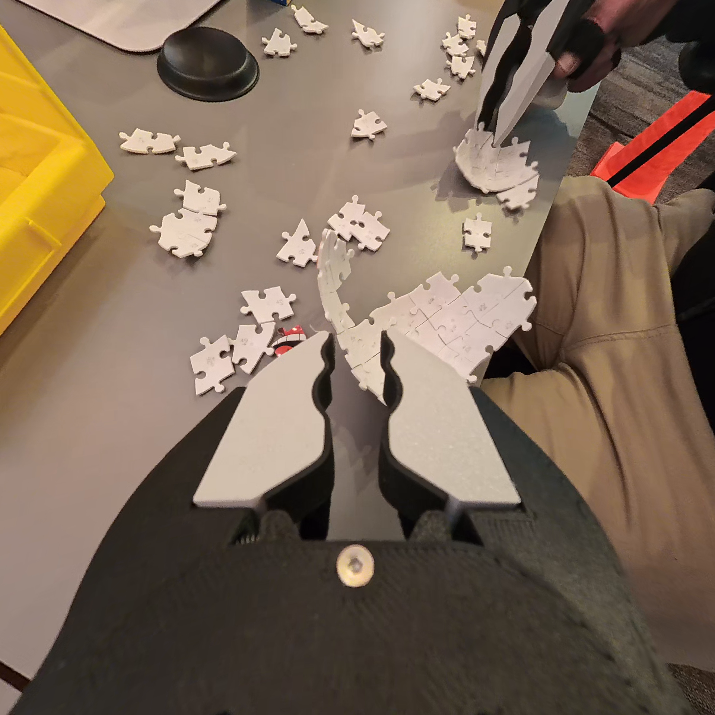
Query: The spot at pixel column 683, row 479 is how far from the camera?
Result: about 9 inches
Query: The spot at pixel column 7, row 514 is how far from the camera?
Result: about 7 inches
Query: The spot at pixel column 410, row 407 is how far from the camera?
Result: about 3 inches
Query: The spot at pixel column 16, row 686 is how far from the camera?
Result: about 6 inches
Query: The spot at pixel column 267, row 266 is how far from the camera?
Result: about 9 inches
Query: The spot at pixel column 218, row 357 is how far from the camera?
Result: about 8 inches
